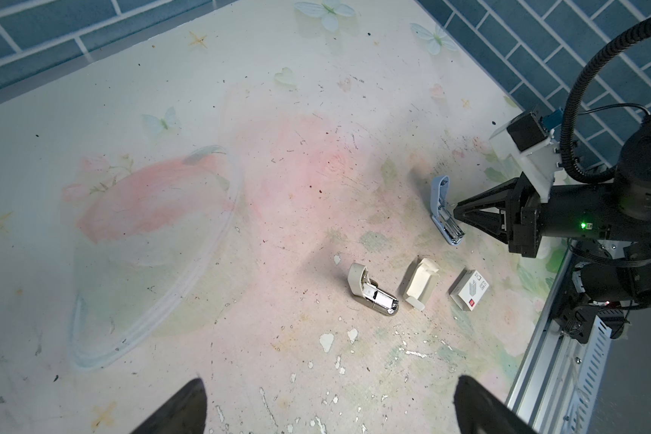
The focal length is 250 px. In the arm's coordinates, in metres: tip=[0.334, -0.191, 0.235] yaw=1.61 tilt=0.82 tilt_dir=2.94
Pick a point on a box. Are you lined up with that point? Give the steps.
Box: pixel (468, 292)
Spot straight below the gripper: (277, 351)
Offset right in the image ≈ 0.270 m
Offset up in the image ≈ 0.070 m
Image right, in the arm's axes = (cos(yaw), sin(yaw)) = (cos(1.61), sin(1.61)) = (-0.039, 0.999)
Image up, in the arm's axes = (-sin(yaw), cos(yaw)) = (-0.999, -0.039)
Move = offset right × image right + offset up × image up = 0.270 × (-0.039, 0.999) + 0.070 × (-0.999, -0.039) = (-0.080, 0.267) m
Goal = tip + move = (0.334, -0.191) + (-0.080, 0.267) = (0.254, 0.076) m
Length of the move = √((-0.080)² + 0.267²) = 0.279 m
Lined up (within 0.02 m)? 0.279 ≥ 0.02, so no
